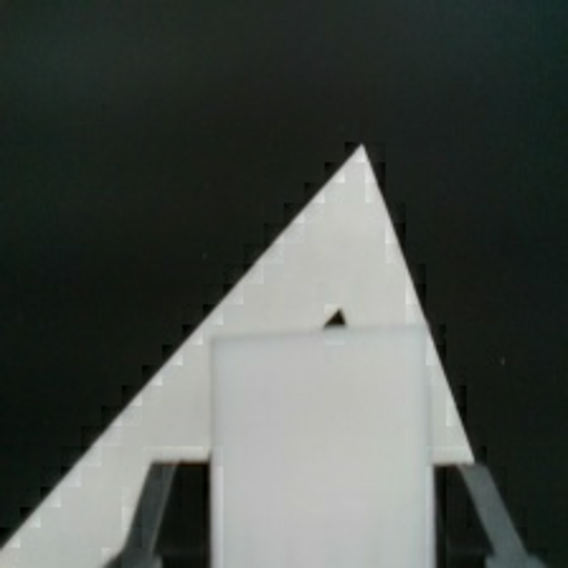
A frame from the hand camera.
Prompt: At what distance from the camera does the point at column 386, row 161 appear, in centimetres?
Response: 15.1 centimetres

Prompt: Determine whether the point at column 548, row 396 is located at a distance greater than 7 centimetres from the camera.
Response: Yes

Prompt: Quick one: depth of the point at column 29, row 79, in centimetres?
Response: 15.3 centimetres

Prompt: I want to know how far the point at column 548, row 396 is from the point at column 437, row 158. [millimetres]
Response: 66 millimetres

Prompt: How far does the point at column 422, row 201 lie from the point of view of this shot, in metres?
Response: 0.151 metres

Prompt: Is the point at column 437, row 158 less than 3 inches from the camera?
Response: No

